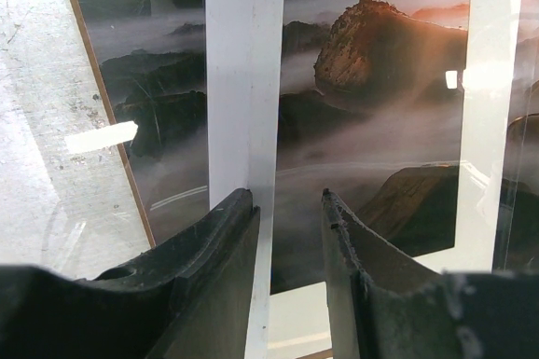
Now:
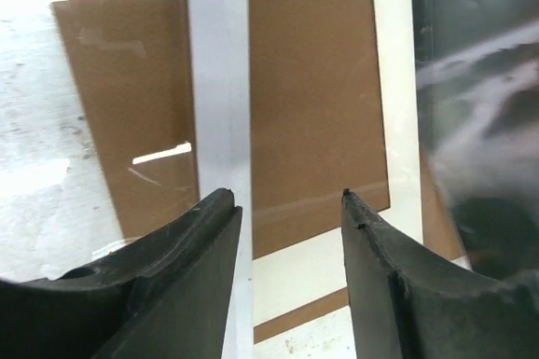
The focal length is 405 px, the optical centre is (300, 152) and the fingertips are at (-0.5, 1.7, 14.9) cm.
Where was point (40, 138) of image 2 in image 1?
[47, 120]
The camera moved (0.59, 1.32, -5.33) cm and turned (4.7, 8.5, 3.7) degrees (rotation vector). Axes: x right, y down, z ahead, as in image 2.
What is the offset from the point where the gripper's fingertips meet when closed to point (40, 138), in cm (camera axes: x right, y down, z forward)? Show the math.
In image 1: (47, 120)
Lens distortion: small
Corrected for the turn = (47, 120) rotated by (-4.7, -8.5, -3.7) degrees = (-46, 172)
Parallax in x = -46 - 40 = -86 px
Pixels from centre = -46 - 300 = -346 px
Depth = (focal length * move right - pixels from centre * move ahead) / parallax = (405 * 0.59 - (-346) * (-5.33)) / (-86) = (238.95 - 1844.18) / (-86) = -1605.23 / (-86) = 18.7 cm
Right of the camera ~ -12.2 cm
Down from the camera ~ -0.7 cm
Offset = (right, down, depth) - fingertips = (-12.2, -0.7, 18.7) - (-0.5, 1.7, 14.9) = (-11.7, -2.4, 3.8) cm
Would closing now pinch that exact spot? no
